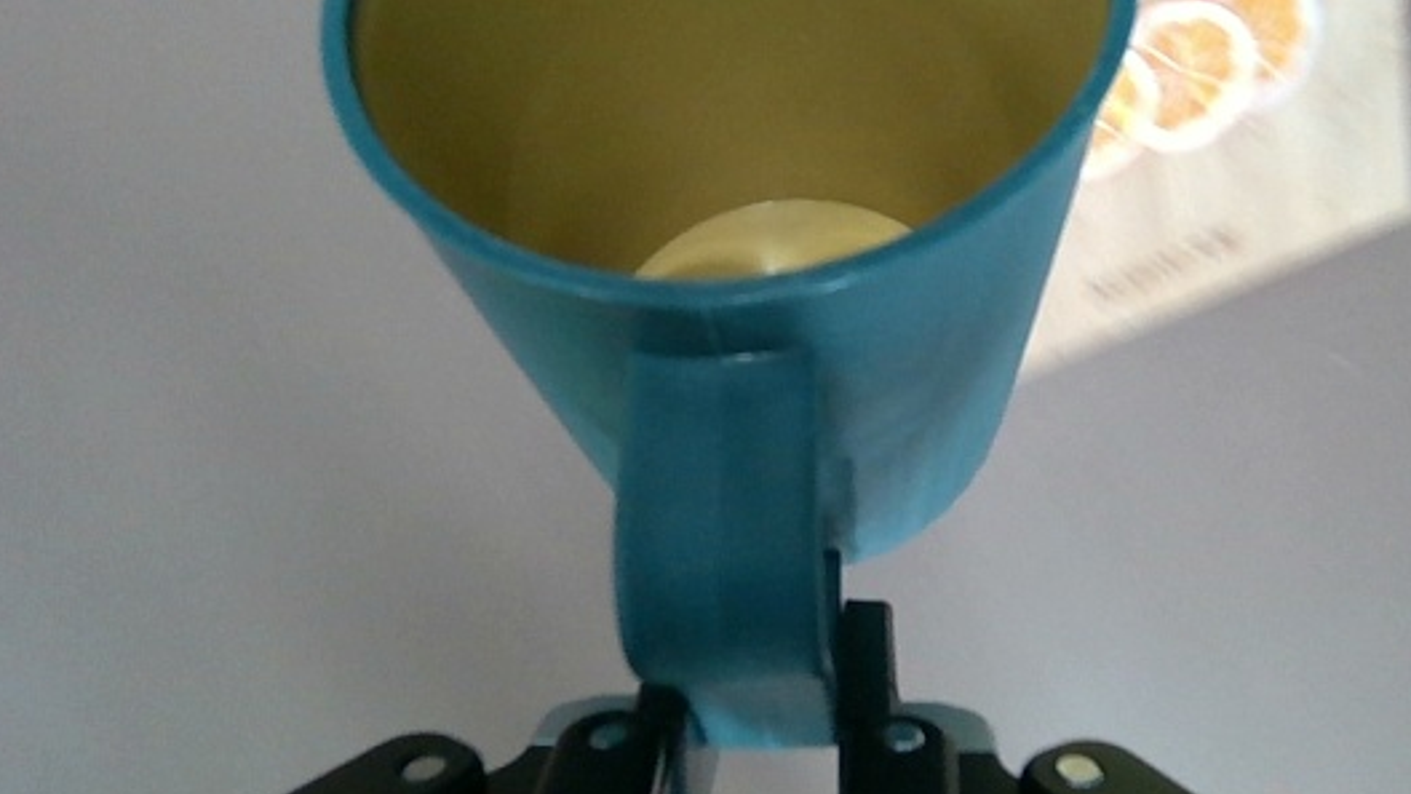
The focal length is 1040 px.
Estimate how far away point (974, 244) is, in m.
0.10
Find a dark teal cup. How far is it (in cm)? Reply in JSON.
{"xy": [725, 30], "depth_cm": 15.5}
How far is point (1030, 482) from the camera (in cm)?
50.6
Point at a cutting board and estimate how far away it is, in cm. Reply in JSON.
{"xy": [1177, 231], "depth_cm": 44.6}
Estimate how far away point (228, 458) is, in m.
0.42
